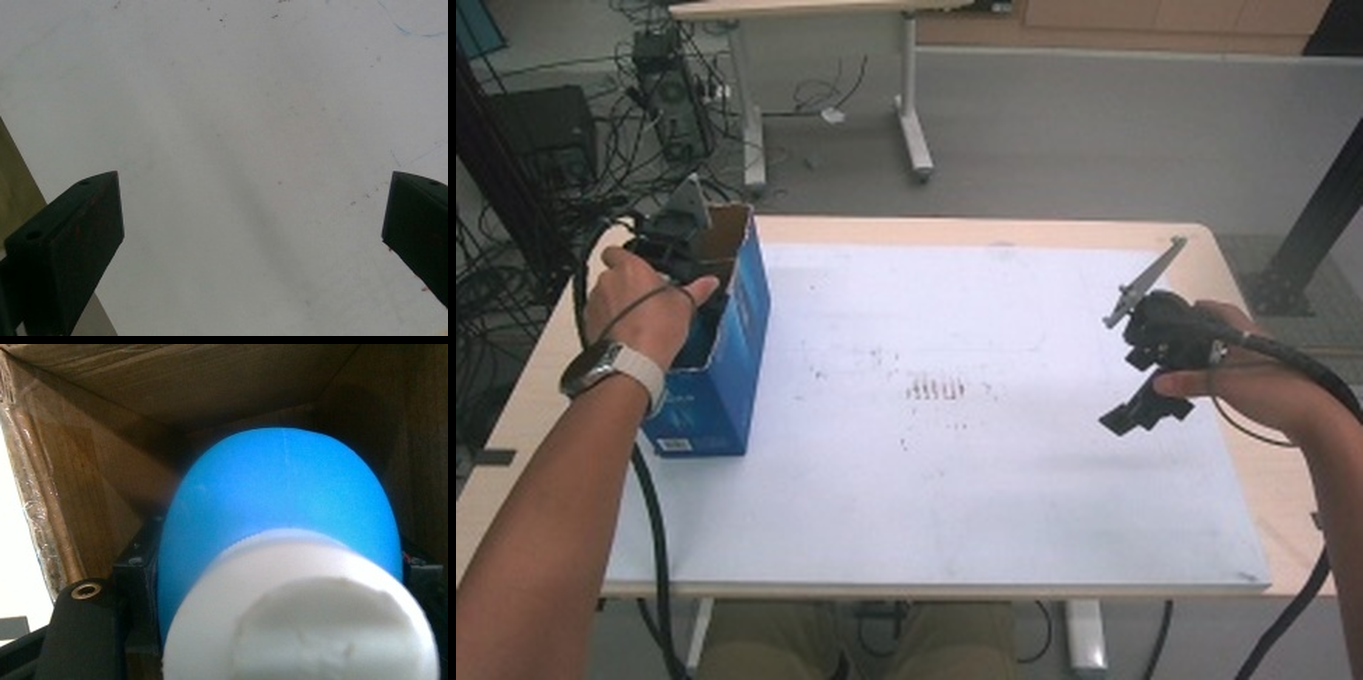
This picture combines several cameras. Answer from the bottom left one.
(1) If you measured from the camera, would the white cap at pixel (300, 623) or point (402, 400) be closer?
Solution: The white cap at pixel (300, 623).
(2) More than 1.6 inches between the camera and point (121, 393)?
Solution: Yep.
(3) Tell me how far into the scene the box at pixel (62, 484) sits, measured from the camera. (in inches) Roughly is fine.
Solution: 3 inches.
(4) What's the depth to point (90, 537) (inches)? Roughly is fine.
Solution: 3 inches.
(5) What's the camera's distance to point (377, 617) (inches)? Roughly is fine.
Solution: 2 inches.
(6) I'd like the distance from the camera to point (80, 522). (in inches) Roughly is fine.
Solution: 3 inches.
